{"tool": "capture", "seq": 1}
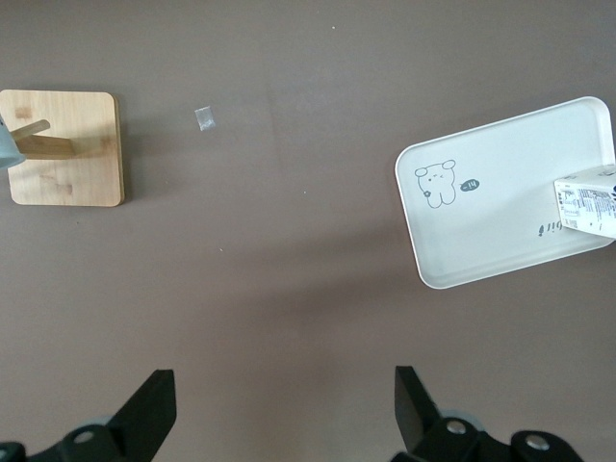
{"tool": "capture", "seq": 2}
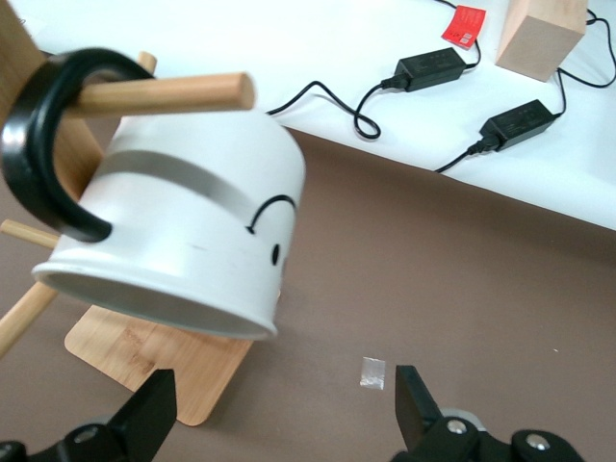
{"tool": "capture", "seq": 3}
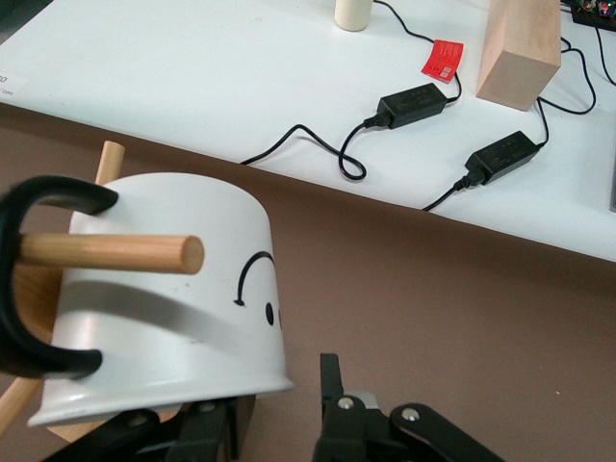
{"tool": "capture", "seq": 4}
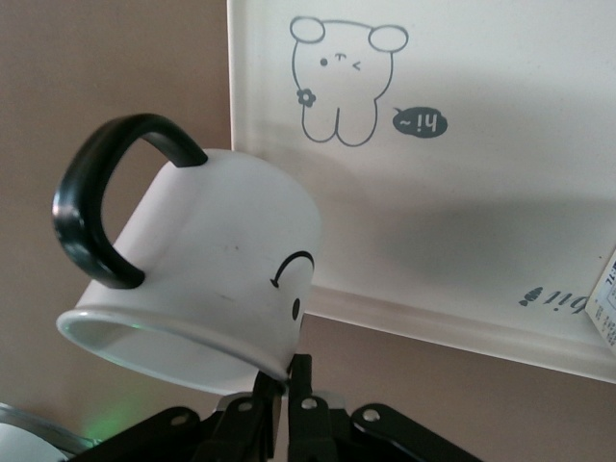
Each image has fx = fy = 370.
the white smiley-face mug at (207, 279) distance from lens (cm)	13.2
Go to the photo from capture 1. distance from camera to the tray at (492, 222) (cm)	55.0
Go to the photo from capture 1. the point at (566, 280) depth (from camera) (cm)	56.7
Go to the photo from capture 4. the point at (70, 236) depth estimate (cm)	10.5
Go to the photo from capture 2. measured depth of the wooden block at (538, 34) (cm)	59.2
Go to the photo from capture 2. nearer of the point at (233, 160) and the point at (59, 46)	point at (233, 160)
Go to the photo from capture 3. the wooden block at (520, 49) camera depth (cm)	59.2
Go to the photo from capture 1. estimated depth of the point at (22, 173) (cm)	53.7
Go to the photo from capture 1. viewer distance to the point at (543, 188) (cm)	54.1
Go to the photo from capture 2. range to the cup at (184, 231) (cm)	13.0
